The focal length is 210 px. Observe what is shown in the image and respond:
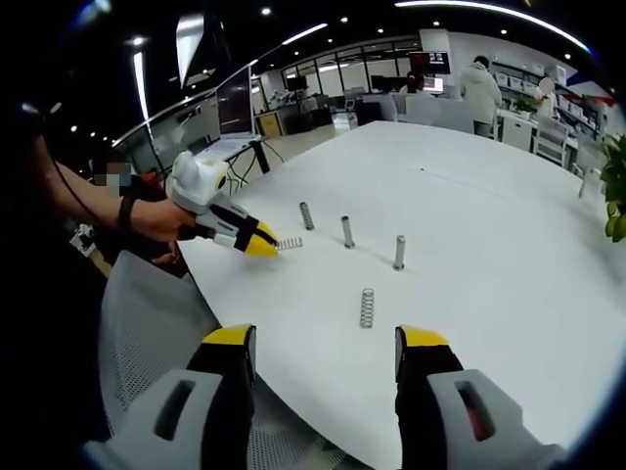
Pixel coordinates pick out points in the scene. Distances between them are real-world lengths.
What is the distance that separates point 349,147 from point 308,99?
490.5 cm

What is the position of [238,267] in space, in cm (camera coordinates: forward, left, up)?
(36.6, 15.6, -5.3)

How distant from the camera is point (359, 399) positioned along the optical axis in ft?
0.557

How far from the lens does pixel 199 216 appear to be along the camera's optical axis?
24.9cm

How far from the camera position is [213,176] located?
0.761 feet

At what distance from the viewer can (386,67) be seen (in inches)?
160.61

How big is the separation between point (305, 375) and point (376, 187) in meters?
0.420

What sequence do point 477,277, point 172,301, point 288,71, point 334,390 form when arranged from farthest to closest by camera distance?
1. point 288,71
2. point 172,301
3. point 477,277
4. point 334,390

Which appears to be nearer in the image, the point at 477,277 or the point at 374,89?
the point at 477,277

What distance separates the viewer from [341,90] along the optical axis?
4.674 metres

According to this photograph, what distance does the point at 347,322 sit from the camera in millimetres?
246

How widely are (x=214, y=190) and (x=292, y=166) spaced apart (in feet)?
1.615

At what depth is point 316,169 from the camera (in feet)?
2.063

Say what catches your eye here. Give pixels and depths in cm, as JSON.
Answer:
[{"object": "loose spring", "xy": [369, 306], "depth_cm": 25.6}]

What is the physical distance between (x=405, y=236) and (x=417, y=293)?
11.5 centimetres

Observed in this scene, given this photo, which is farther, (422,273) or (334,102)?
(334,102)

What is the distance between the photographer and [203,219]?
25.2 cm

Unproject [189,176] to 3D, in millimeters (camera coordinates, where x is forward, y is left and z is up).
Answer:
(214, 166, 79)
